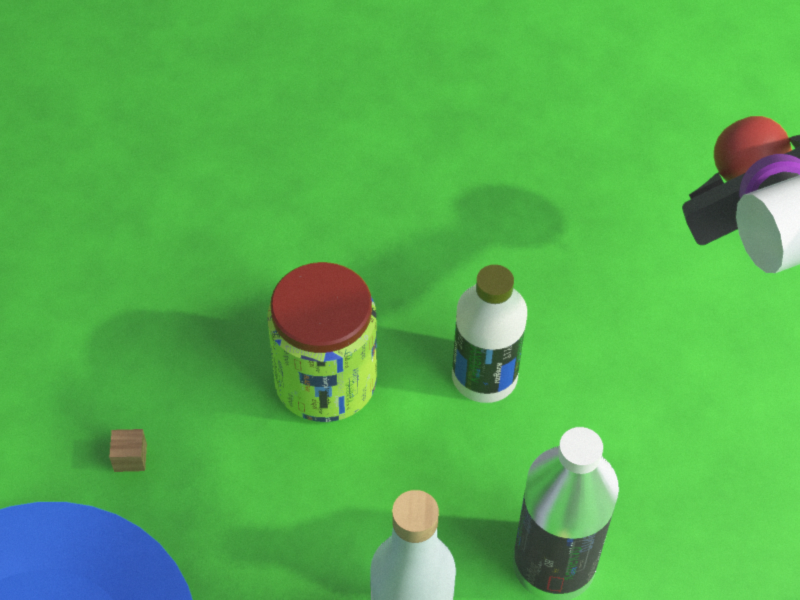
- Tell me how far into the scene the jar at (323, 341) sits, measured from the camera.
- Close to 1.16 m.
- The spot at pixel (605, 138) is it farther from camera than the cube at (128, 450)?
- yep
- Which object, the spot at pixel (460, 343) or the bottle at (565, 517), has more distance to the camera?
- the spot at pixel (460, 343)
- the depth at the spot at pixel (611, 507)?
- I'd estimate 1.07 m.
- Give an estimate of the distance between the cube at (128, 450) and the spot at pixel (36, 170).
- Looks like 0.34 m.
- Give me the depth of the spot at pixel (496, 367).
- 1.23 m, roughly.
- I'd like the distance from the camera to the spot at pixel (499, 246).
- Approximately 1.37 m.
